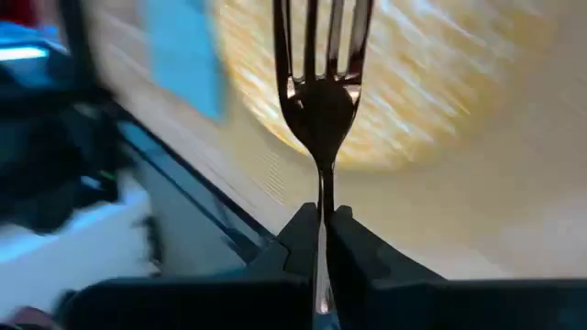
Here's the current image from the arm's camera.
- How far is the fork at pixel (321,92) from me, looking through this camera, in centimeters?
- About 9.1 centimeters.
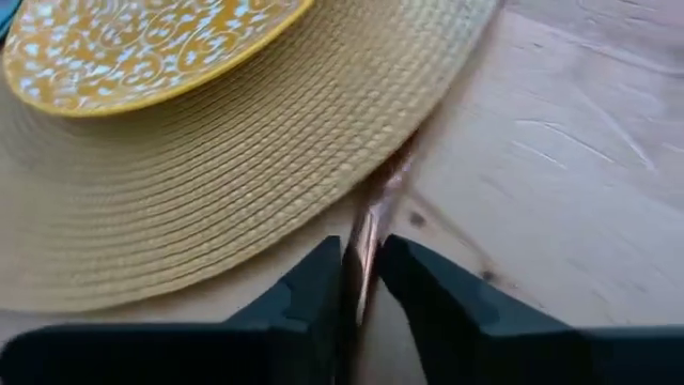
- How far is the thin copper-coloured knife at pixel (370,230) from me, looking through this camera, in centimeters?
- About 9.3 centimeters.
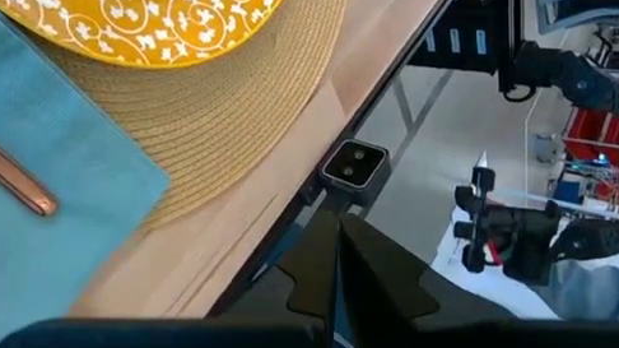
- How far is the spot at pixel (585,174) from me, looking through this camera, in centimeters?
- About 424.8 centimeters.
